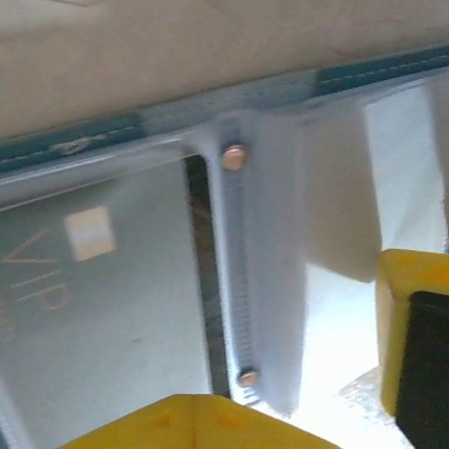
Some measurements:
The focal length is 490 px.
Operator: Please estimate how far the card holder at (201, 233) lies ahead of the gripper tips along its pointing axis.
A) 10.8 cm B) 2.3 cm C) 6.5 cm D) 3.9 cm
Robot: D
